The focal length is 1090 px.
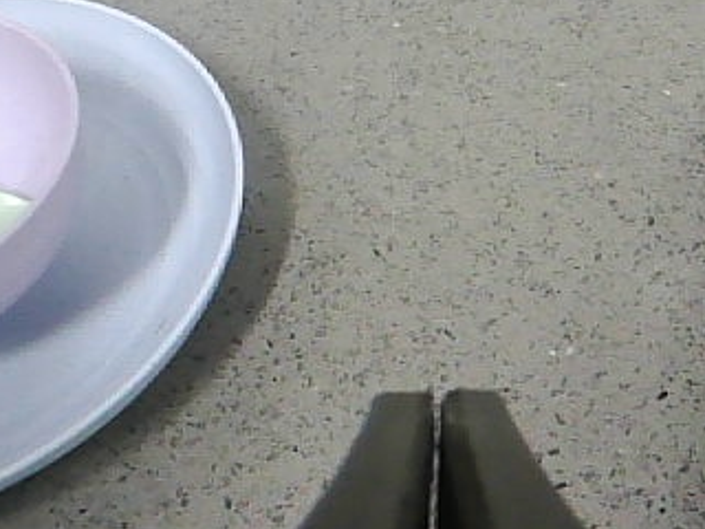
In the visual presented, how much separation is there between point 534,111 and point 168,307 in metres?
0.16

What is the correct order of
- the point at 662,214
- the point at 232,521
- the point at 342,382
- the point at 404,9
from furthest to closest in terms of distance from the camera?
the point at 404,9
the point at 662,214
the point at 342,382
the point at 232,521

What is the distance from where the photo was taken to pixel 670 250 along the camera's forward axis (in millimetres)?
363

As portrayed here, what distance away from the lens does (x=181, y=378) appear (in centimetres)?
35.4

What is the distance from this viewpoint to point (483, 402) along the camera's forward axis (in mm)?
112

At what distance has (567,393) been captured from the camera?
0.33 meters

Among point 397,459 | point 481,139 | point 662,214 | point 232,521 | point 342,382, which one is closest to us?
point 397,459

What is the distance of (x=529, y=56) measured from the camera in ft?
1.41

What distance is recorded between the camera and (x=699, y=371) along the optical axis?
0.33 metres

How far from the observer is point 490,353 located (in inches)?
13.61

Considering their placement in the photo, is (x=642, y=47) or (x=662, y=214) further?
(x=642, y=47)

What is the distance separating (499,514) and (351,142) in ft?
1.08

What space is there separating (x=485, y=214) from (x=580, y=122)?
2.31 inches

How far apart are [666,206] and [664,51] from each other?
8.3 cm

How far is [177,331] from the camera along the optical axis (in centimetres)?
32.5

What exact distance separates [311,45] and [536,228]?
13.4 cm

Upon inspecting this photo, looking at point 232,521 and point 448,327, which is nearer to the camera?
point 232,521

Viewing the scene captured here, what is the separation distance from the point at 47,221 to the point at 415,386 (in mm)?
121

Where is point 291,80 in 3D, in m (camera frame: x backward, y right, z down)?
(-0.436, -0.024, -0.073)

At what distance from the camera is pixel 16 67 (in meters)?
0.38

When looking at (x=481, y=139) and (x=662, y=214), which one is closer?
(x=662, y=214)

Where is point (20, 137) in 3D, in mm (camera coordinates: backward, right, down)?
(-394, -116, -45)

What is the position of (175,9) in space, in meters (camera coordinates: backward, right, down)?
(-0.473, -0.076, -0.110)
